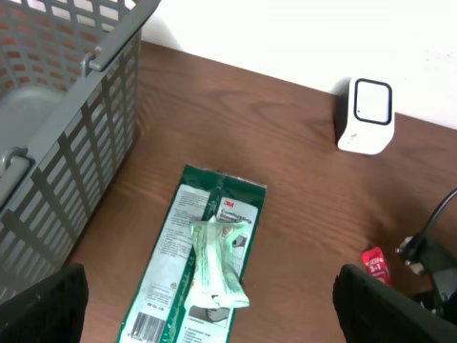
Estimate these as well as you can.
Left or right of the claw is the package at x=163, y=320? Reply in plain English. From the hand's current position, the package at x=163, y=320 is to the left.
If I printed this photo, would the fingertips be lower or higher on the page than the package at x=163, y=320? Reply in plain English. In the photo, the fingertips appear higher than the package at x=163, y=320.
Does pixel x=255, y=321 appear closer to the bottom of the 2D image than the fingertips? Yes.
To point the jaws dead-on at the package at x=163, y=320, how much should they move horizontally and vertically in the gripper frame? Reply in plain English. The alignment correction needed for the package at x=163, y=320 in the tool frame is 0.058 metres to the left and 0.273 metres down.
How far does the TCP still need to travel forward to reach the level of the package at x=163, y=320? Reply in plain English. Ignoring sideways offset, the package at x=163, y=320 is ahead of the fingertips along the tool axis by 0.200 metres.
